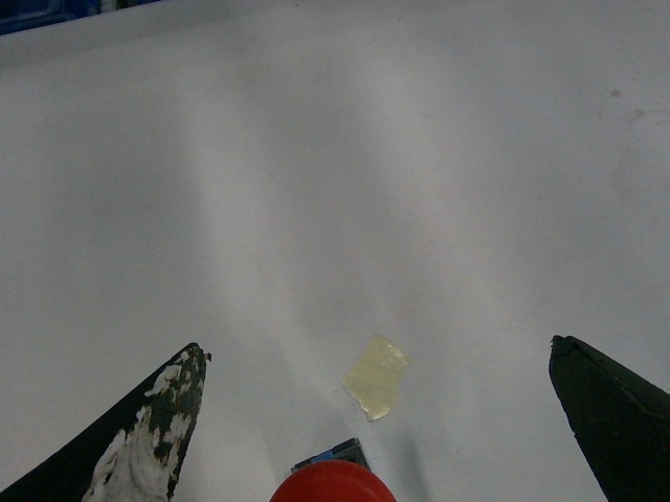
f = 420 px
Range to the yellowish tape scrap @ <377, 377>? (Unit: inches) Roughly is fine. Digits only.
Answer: 8
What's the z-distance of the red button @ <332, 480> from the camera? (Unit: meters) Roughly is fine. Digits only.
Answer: 0.11
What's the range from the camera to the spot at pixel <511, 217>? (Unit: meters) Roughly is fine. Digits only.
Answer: 0.22
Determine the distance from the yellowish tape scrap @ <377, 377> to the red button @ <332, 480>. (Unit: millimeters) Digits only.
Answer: 84
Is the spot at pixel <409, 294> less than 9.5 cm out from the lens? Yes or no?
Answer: No
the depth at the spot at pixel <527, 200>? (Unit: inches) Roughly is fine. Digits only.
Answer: 9
